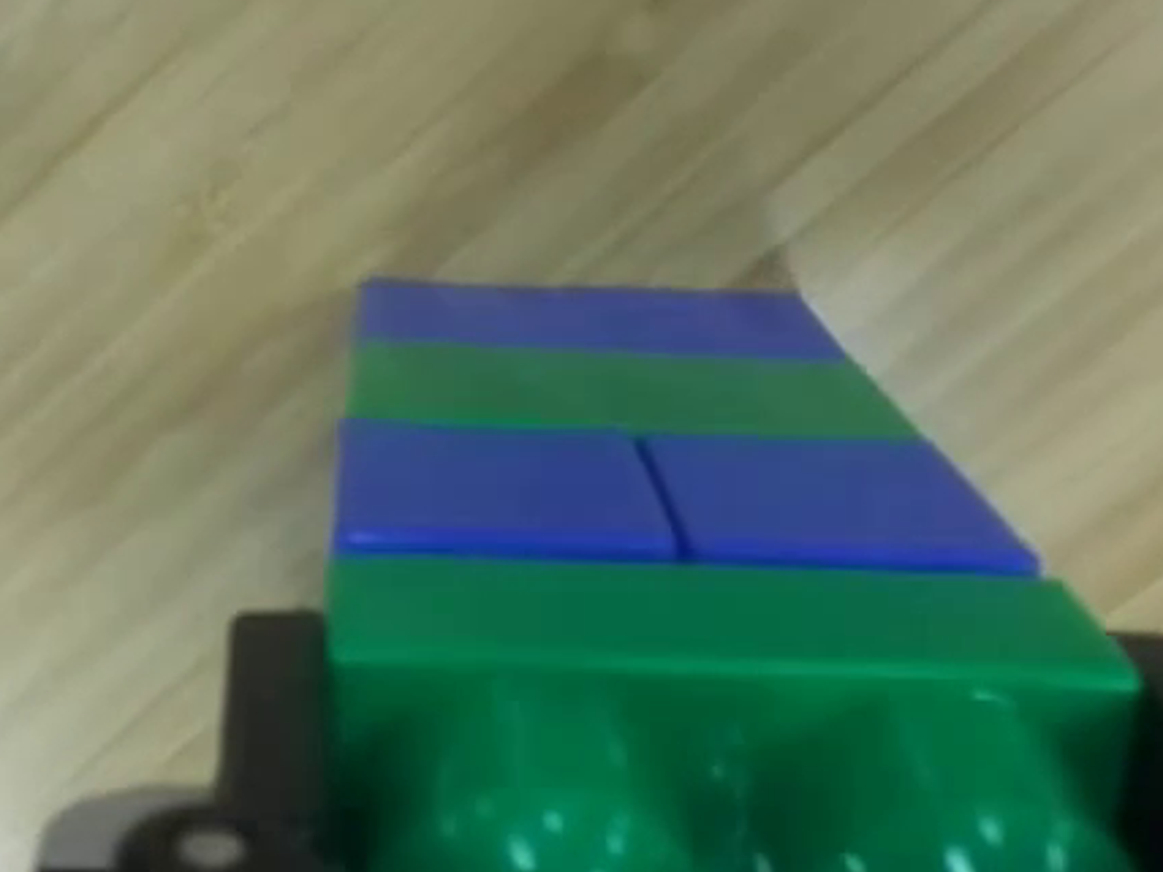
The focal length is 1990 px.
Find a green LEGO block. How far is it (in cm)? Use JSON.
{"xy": [422, 378], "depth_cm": 23.1}
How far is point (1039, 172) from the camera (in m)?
0.284
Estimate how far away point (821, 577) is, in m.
0.168
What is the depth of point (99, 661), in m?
0.310
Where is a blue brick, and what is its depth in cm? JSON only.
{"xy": [468, 493], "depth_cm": 18.8}
